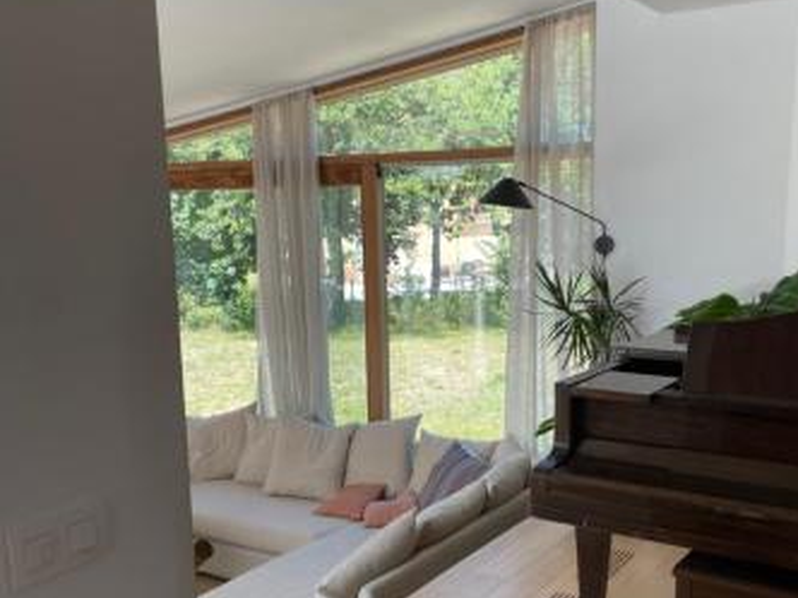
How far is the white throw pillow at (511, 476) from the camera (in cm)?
452.3
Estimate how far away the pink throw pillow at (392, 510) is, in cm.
516.0
